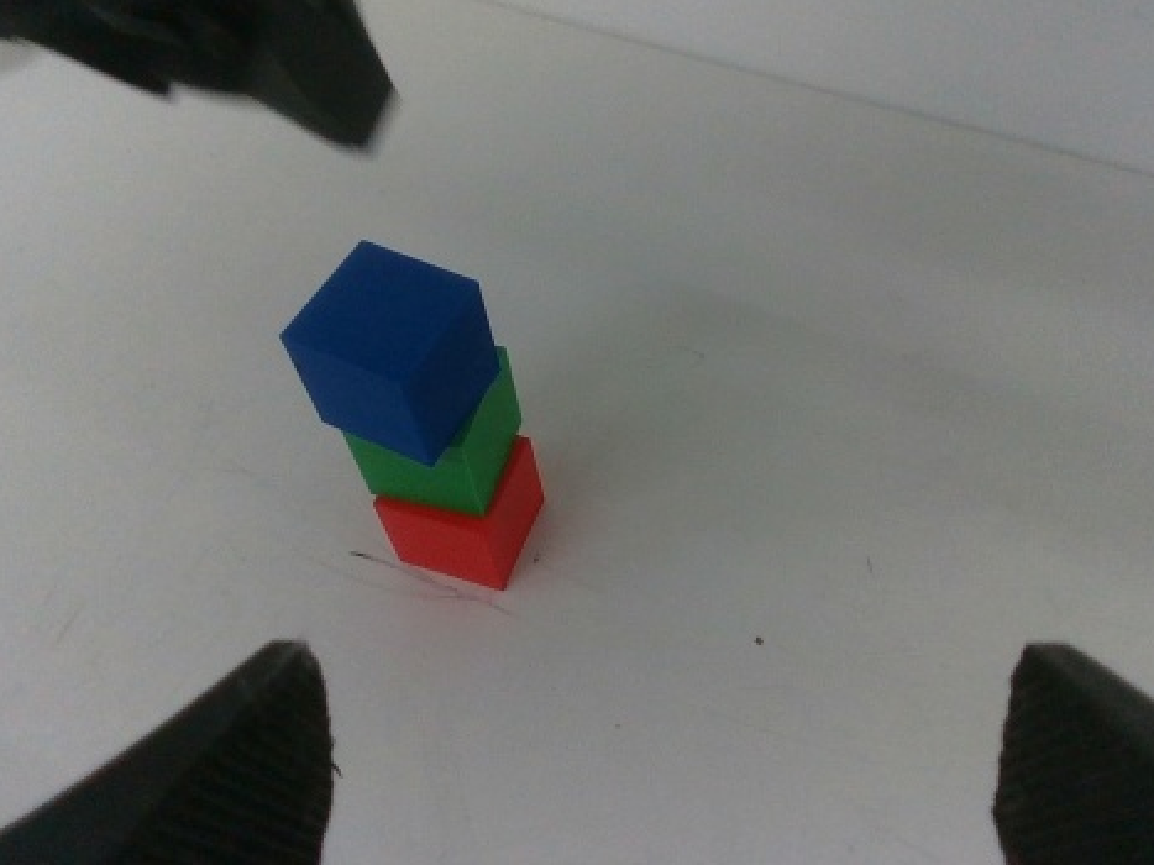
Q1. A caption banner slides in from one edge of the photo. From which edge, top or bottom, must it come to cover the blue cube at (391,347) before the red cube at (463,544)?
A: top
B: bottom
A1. A

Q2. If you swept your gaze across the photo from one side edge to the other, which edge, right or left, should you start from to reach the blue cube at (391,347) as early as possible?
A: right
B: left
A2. B

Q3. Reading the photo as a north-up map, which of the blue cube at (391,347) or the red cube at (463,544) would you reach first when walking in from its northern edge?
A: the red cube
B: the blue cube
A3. B

